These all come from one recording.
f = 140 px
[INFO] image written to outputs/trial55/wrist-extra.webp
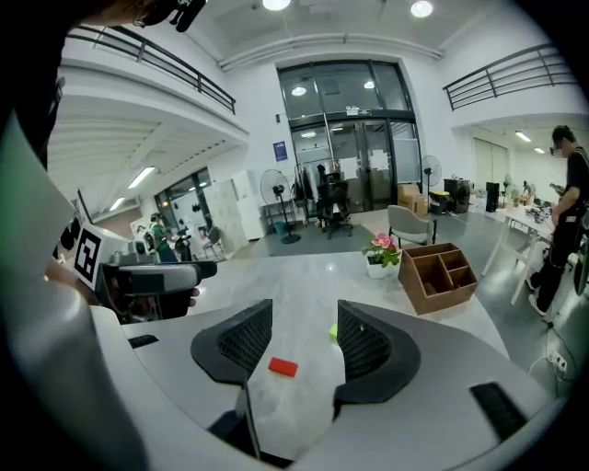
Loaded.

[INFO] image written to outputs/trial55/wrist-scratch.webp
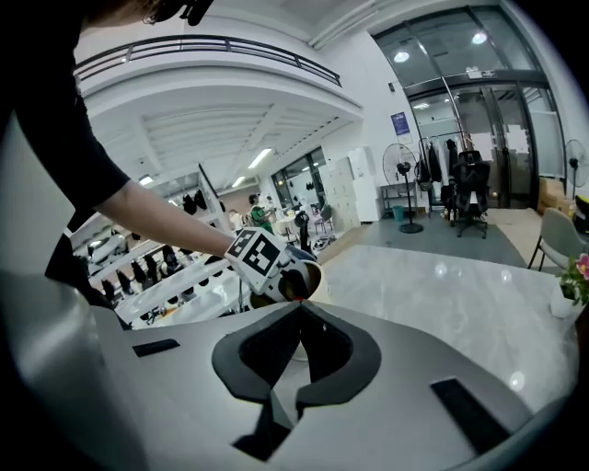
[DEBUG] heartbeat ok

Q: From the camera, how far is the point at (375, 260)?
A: 0.55 m
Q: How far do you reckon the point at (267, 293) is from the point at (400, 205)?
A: 3.45 m
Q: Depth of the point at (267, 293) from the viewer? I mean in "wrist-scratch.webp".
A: 0.24 m
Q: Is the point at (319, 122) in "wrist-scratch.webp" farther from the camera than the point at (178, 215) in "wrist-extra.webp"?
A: No
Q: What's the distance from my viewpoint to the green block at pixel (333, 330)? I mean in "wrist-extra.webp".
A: 0.29 m
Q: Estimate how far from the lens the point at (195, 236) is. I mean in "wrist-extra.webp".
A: 3.71 m
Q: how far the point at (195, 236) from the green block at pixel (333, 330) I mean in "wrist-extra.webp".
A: 4.83 m
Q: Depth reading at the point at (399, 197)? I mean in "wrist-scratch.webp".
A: 2.68 m
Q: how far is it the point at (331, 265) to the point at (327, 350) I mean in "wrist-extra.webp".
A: 0.35 m
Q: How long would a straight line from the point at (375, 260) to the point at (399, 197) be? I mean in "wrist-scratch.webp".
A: 2.95 m
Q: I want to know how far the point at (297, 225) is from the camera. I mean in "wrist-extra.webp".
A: 3.66 m
